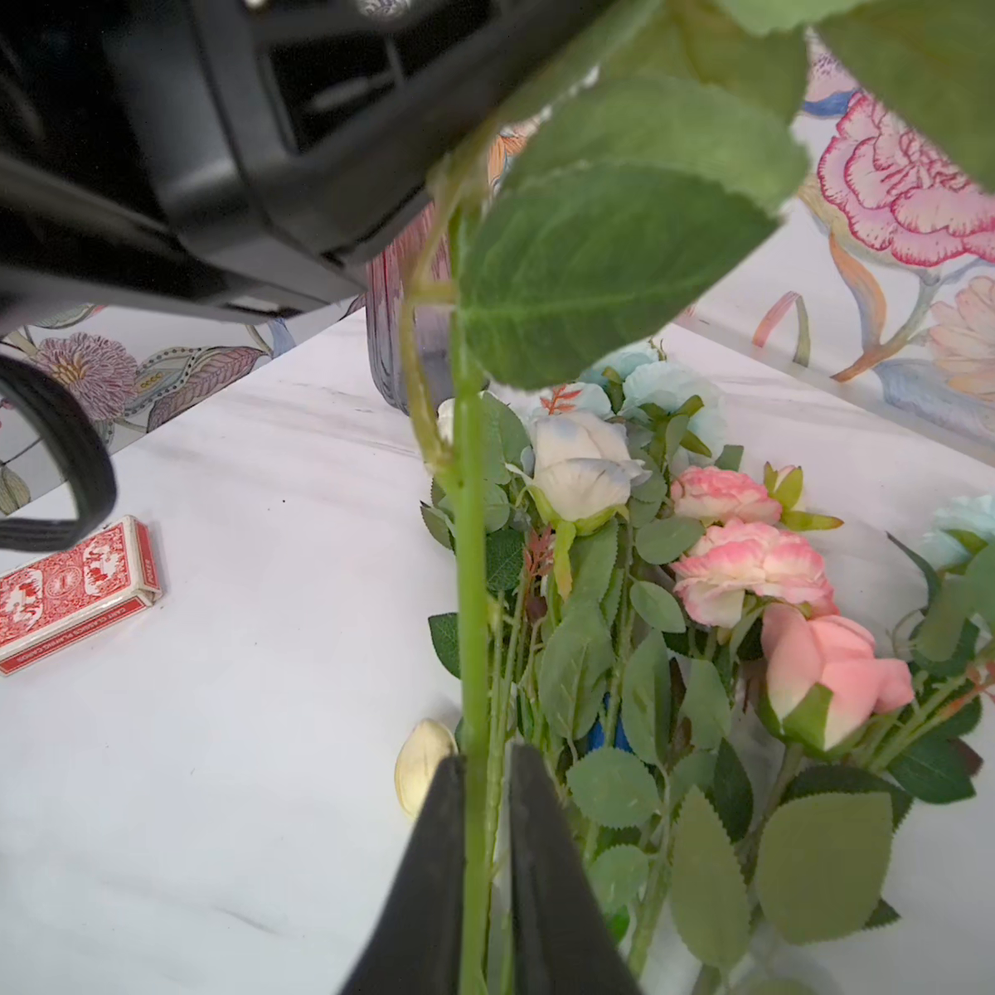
Picture-wise, does getting the large leaf at pixel (828,834) to the pink rose at pixel (740,557) require moving it down or up? -> Up
Would a 3 centimeters gap between the fingers be too small for the large leaf at pixel (828,834)? -> Yes
